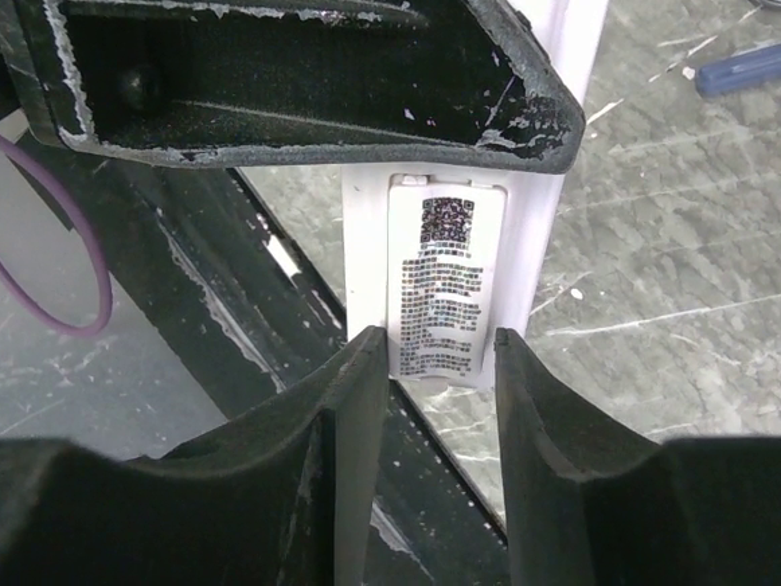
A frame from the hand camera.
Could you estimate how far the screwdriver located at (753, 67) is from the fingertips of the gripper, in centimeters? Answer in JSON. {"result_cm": 25.8}
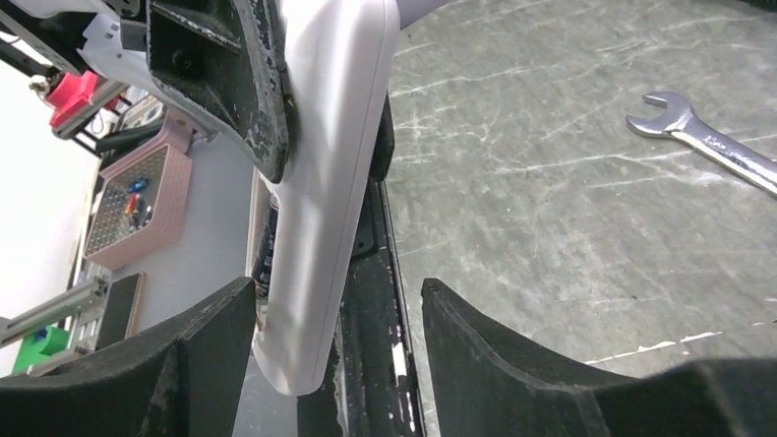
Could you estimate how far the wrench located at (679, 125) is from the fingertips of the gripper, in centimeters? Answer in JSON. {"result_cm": 35.9}
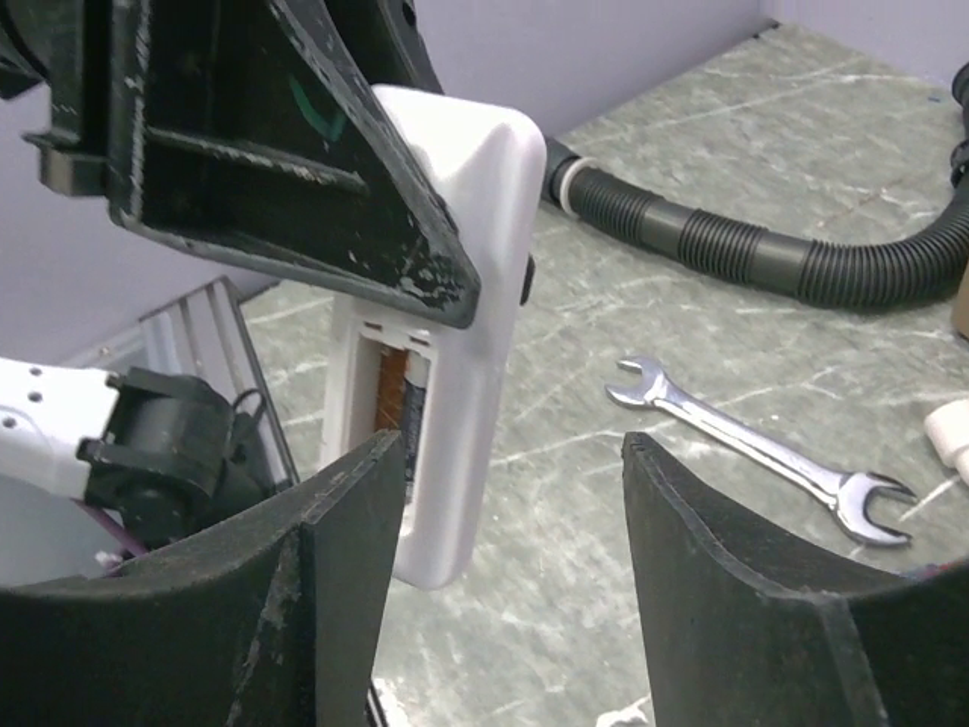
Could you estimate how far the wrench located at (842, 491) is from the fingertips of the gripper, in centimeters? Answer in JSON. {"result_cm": 33.8}
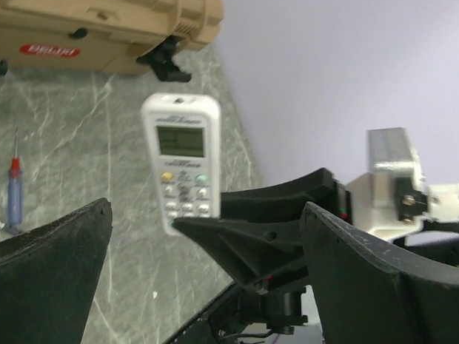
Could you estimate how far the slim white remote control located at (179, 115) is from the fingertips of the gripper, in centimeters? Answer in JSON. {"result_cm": 6.8}
